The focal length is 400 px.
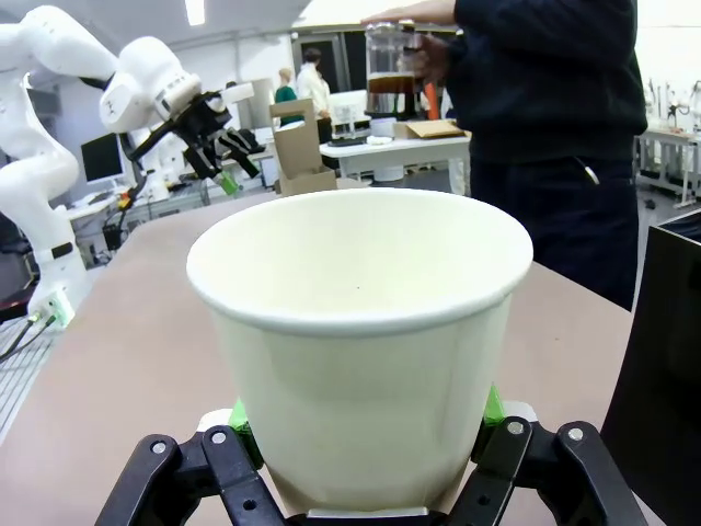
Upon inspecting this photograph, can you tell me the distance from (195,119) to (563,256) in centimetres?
61.3

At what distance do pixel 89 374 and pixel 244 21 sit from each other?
19.408 ft

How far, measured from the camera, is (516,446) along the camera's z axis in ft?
0.29

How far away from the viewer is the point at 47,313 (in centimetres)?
71.5

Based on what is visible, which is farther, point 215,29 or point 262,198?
point 215,29

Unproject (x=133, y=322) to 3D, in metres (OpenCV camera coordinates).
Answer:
(-0.267, 0.062, 0.436)

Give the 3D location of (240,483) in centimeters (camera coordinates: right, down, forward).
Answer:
(-2.6, 4.9, 8.1)

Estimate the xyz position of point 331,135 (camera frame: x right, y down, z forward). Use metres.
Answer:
(-0.227, -1.572, 4.414)

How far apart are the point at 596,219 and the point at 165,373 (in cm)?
56.0

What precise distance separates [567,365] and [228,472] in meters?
0.27

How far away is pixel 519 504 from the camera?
0.17 meters

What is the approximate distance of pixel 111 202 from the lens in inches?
83.94

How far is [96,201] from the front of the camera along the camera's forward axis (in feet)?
7.52

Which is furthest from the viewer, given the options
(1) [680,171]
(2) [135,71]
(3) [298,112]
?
(1) [680,171]

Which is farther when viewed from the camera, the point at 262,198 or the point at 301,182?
the point at 262,198

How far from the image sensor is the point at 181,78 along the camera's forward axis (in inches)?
22.45

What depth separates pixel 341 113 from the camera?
15.912 ft

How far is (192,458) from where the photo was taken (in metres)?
0.09

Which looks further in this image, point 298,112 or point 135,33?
point 135,33

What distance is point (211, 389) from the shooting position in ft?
1.00

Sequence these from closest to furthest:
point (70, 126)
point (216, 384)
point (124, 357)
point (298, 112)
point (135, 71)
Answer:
point (216, 384)
point (124, 357)
point (135, 71)
point (298, 112)
point (70, 126)

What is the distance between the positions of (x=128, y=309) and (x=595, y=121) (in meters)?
0.67

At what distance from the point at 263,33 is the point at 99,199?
4.54 meters
